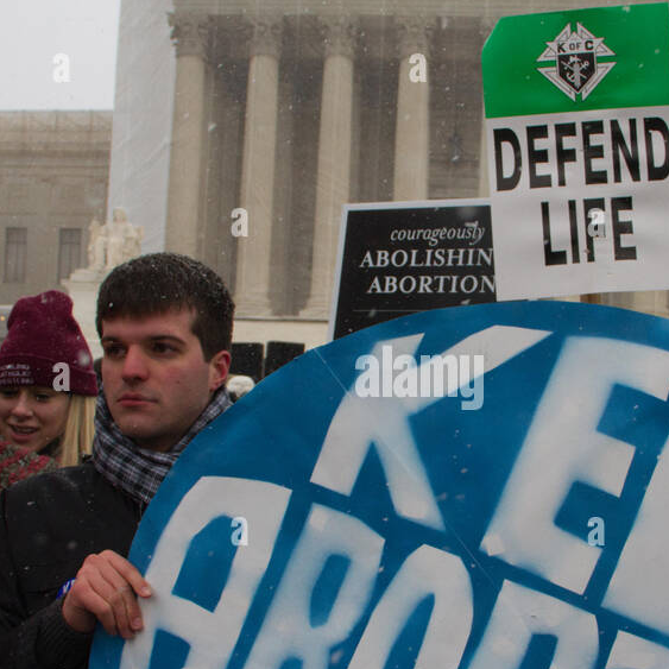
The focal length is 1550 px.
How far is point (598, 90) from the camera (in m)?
1.968
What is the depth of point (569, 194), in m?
1.956
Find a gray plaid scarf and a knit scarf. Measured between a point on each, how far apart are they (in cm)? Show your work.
Gray plaid scarf: pixel (140, 461), depth ~ 181.8 cm
Knit scarf: pixel (0, 468), depth ~ 255.4 cm
Difference across the image ~ 36.5 cm
Depth difference = 255.4 - 181.8 = 73.6 cm
Total distance = sqrt(difference across the image**2 + depth difference**2) = sqrt(36.5**2 + 73.6**2) = 82.2 cm
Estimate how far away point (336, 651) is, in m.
1.477
